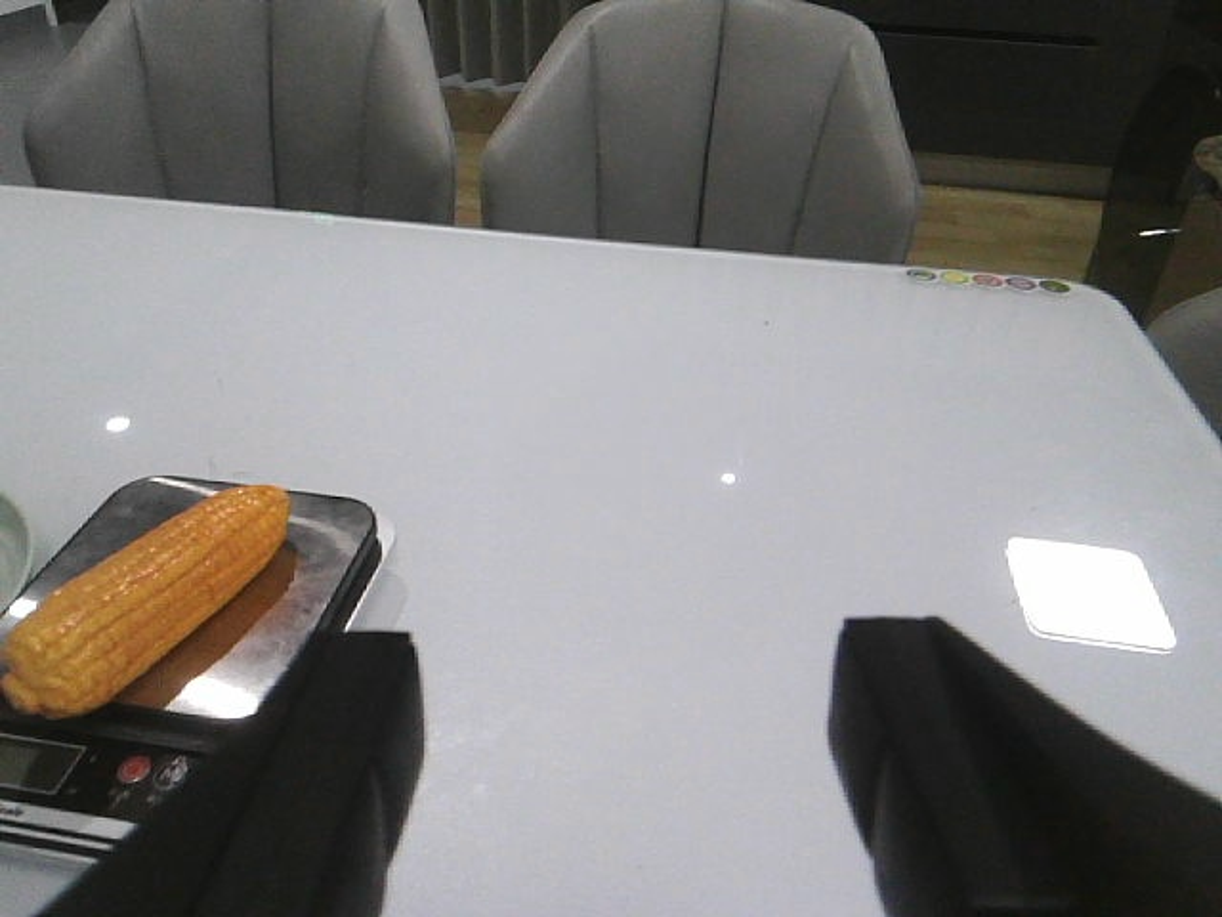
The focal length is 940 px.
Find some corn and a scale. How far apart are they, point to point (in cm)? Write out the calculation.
Corn: at (100, 631), depth: about 35.6 cm
Scale: at (83, 778), depth: about 36.1 cm
Gap across the image: about 5.8 cm
Depth gap = 36.1 - 35.6 = 0.5 cm
Distance = sqrt(gap across the image^2 + depth gap^2) = sqrt(5.8^2 + 0.5^2) = 5.8 cm
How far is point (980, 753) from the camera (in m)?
0.094
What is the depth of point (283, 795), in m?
0.086
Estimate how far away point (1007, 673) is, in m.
0.105
